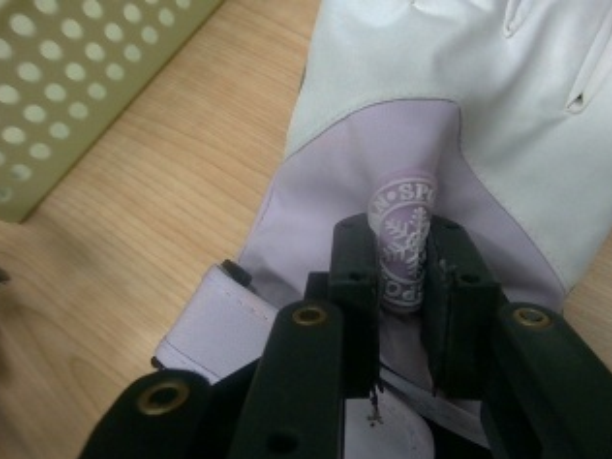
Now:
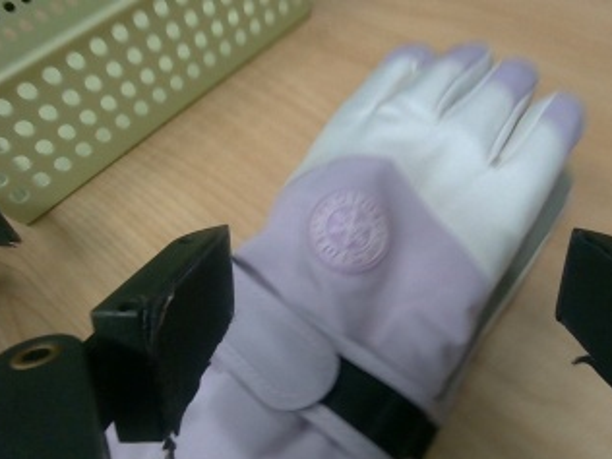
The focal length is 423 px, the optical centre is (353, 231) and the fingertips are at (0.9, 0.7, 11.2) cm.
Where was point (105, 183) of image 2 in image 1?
[93, 165]
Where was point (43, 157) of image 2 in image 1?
[16, 147]
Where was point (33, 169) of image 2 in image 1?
[8, 162]
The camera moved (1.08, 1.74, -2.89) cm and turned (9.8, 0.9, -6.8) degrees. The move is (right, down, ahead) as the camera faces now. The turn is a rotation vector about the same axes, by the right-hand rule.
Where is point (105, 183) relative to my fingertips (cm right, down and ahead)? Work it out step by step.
Match in image 1: (93, 165)
Lens distortion: small
With the camera's turn undone = (93, 165) rotated by (-9.8, -0.9, 6.8) degrees = (94, 207)
Disparity in y = 207 - 183 = 24 px
Pixels from centre = 207 - 231 = -24 px
Depth = (focal length * move down - pixels from centre * move ahead) / disparity = (423 * 1.74 - (-24) * (-2.89)) / 24 = (736.02 - 69.36) / 24 = 666.66 / 24 = 27.8 cm
Right of the camera ~ -16.5 cm
Down from the camera ~ -3.2 cm
Offset = (right, down, depth) - fingertips = (-16.5, -3.2, 27.8) - (0.9, 0.7, 11.2) = (-17.4, -3.9, 16.6) cm
Would closing now pinch that exact spot? no
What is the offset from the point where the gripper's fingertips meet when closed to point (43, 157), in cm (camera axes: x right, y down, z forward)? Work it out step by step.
Match in image 1: (16, 147)
Lens distortion: small
With the camera's turn undone = (16, 147) rotated by (-9.8, -0.9, 6.8) degrees = (22, 181)
Disparity in y = 181 - 157 = 24 px
Pixels from centre = 181 - 231 = -50 px
Depth = (focal length * move down - pixels from centre * move ahead) / disparity = (423 * 1.74 - (-50) * (-2.89)) / 24 = (736.02 - 144.5) / 24 = 591.52 / 24 = 24.6 cm
Right of the camera ~ -18.2 cm
Down from the camera ~ -4.4 cm
Offset = (right, down, depth) - fingertips = (-18.2, -4.4, 24.6) - (0.9, 0.7, 11.2) = (-19.1, -5.1, 13.4) cm
Would closing now pinch that exact spot? no
